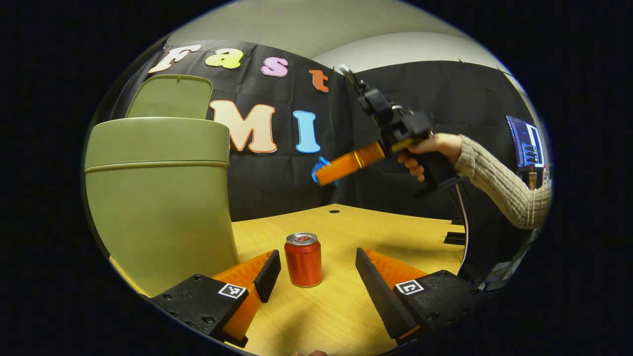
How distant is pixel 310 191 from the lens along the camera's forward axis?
89.8 cm

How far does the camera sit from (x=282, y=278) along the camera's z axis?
0.816 feet

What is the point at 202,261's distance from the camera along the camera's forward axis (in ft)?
0.351

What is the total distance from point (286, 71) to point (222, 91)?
0.453 meters

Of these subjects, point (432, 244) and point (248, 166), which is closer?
point (432, 244)

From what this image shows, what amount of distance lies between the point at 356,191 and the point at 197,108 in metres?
1.026

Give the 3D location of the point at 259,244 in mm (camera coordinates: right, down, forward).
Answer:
(-160, 206, 403)

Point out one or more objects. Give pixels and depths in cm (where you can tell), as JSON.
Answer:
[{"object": "olive-green bin", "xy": [158, 198]}, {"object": "monitor", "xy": [526, 141]}, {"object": "red pop can", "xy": [303, 259], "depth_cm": 20.4}, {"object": "paper", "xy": [320, 165]}]

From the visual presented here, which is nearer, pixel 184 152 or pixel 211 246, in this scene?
pixel 184 152

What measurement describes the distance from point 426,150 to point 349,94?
1.235 m

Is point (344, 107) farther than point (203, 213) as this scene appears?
Yes

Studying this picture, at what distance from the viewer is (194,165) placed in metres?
0.104

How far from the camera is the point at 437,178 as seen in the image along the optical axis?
19.2 cm

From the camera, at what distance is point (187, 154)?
3.77 inches

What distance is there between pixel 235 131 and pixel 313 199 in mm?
588

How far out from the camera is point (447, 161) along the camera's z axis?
18.6cm

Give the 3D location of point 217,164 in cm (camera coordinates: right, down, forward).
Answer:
(-8.9, -1.8, 12.4)

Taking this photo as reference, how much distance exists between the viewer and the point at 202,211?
113mm
